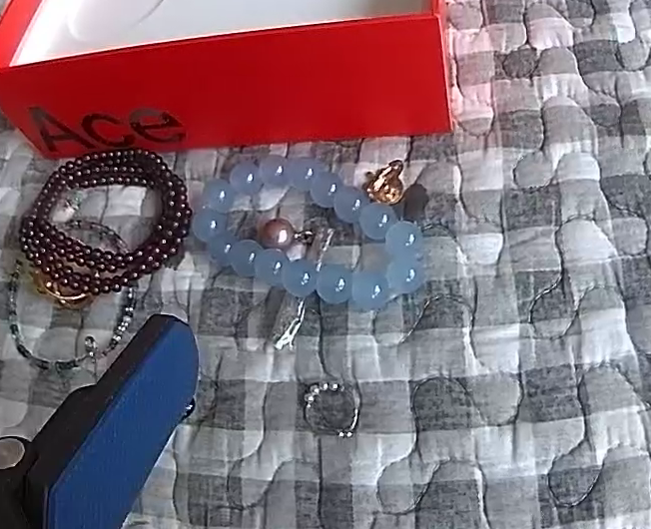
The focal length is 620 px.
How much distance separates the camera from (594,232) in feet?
0.60

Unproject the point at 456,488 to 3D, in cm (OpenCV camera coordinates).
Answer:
(3.4, 6.4, 16.2)

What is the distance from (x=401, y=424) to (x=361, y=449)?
1.4 centimetres

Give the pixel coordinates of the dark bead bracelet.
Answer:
(102,234)

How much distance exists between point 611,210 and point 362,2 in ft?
0.36

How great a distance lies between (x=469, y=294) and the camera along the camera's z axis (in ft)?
0.61

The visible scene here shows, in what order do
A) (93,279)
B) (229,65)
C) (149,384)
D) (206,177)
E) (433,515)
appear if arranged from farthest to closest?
(206,177) > (93,279) > (229,65) > (433,515) > (149,384)

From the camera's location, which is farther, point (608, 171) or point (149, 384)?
point (608, 171)

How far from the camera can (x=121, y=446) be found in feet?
0.29

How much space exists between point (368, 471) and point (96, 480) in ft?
0.34

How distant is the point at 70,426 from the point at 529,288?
0.459ft

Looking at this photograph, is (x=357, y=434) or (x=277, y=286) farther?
(x=277, y=286)

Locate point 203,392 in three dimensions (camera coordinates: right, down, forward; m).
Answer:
(-0.040, 0.042, 0.195)

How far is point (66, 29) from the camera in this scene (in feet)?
0.77

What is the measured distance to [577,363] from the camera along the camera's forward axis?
0.550 feet

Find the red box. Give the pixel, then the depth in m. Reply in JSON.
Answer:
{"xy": [242, 79], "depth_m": 0.193}

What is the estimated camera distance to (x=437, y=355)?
0.18 m

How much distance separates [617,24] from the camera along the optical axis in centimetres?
21.1

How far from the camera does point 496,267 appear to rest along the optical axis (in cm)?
18.5
